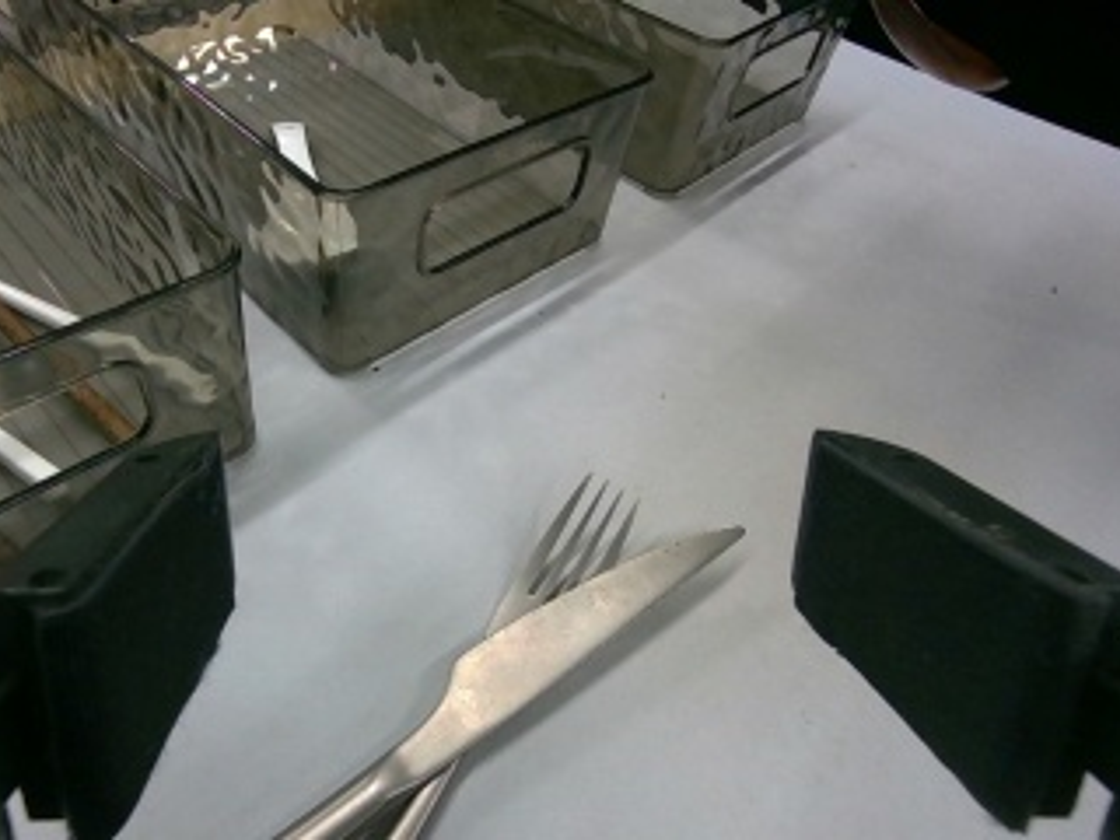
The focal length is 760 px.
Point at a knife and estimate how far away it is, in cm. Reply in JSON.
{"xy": [509, 670], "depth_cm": 19.9}
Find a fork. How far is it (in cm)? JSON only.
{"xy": [554, 568], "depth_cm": 22.8}
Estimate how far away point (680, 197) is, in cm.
37.3
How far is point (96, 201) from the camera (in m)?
0.265
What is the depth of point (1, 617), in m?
0.063
